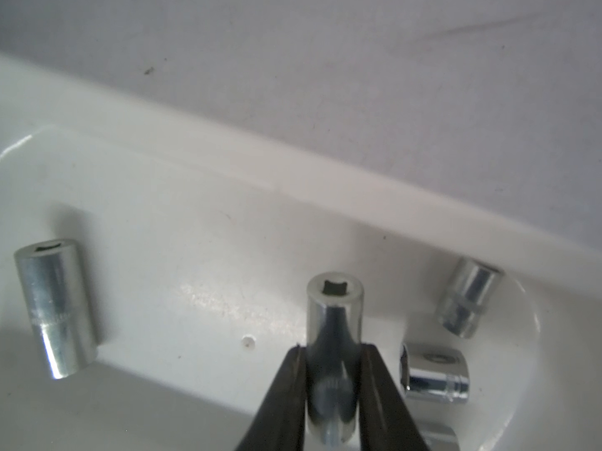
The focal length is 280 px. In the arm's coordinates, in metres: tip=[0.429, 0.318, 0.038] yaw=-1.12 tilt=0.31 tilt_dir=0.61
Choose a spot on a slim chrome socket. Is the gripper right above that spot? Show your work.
Slim chrome socket: at (335, 311)
Where the gripper would land: (336, 361)
Offset right in the image ≈ 0.001 m
Offset up in the image ≈ 0.026 m
Image right, in the arm's axes = (cos(yaw), sin(yaw)) = (cos(-1.12), sin(-1.12)) = (0.436, -0.900)
Image up, in the arm's axes = (-sin(yaw), cos(yaw)) = (0.900, 0.436)
Move = offset right · image right + offset up · image up = 0.001 · (0.436, -0.900) + 0.026 · (0.900, 0.436) = (0.024, 0.010) m
Target = tip + move = (0.429, 0.318) + (0.024, 0.010) = (0.453, 0.328) m
Length of the move = √(0.024² + 0.010²) = 0.026 m
Lined up (within 0.02 m)? 0.026 ≥ 0.02, so no
